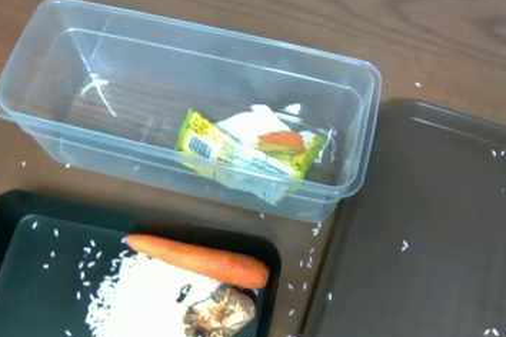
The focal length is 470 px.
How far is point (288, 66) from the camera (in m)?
0.43
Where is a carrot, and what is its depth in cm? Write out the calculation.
Position in the image: (232, 267)
Opposite edges: (126, 242), (268, 277)
Size in pixels = √((268 − 126)² + (277 − 242)²) = 146 px
Real size ≈ 13.5 cm
Depth = focal length × real size ÷ size in pixels = 470 × 13.5 ÷ 146 = 43.5 cm
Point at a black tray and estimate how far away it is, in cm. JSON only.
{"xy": [12, 310], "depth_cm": 42.1}
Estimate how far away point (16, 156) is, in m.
0.48
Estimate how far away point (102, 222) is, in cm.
44.5
